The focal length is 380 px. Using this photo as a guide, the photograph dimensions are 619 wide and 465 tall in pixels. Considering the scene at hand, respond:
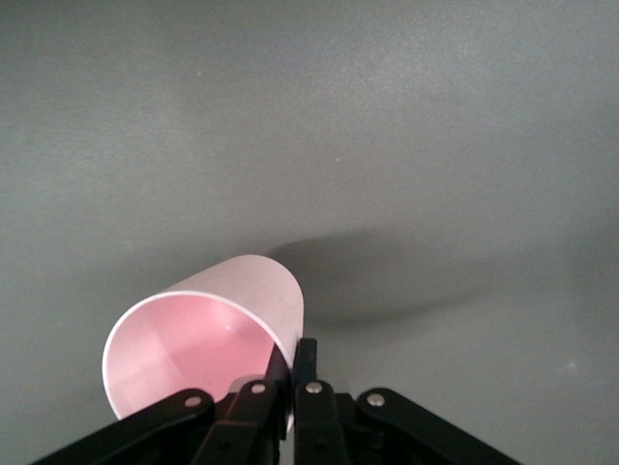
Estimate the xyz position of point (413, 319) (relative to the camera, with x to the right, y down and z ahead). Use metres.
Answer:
(0.068, 0.057, 0.249)

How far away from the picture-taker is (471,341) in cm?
25.3

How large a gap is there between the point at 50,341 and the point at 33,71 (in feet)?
0.576

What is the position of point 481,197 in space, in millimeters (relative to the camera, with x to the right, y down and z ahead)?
(105, -23, 232)

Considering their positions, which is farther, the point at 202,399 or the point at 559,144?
the point at 559,144

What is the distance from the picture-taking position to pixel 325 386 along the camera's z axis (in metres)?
0.121

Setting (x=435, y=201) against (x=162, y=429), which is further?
(x=435, y=201)

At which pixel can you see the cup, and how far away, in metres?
[222,330], 0.211 metres

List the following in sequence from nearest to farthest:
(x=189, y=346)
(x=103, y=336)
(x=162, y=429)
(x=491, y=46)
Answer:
(x=162, y=429)
(x=189, y=346)
(x=491, y=46)
(x=103, y=336)

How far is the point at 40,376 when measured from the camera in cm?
26.3

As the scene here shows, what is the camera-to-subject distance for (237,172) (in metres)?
0.231

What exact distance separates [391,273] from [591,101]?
0.511ft

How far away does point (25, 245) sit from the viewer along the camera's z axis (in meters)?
0.243

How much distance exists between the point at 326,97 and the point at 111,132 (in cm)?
13.2

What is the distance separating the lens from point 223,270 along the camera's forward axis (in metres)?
0.165

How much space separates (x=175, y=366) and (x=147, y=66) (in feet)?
0.556

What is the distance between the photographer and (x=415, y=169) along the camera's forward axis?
0.229 m

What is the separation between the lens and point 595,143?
22.4cm
